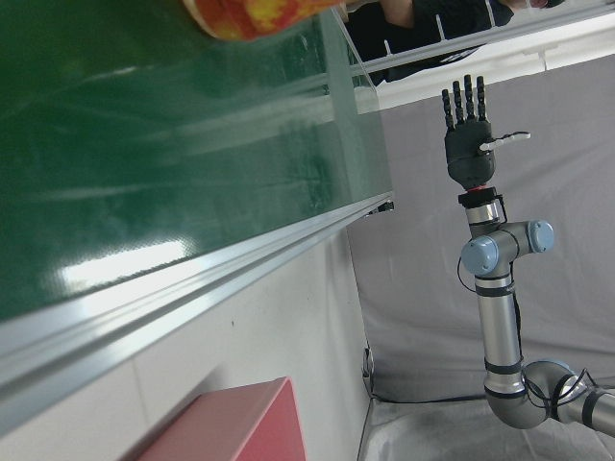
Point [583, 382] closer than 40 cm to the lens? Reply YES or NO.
NO
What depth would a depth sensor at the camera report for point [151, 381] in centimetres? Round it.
42 cm
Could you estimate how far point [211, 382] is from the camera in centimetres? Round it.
53 cm
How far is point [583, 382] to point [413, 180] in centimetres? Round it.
74 cm
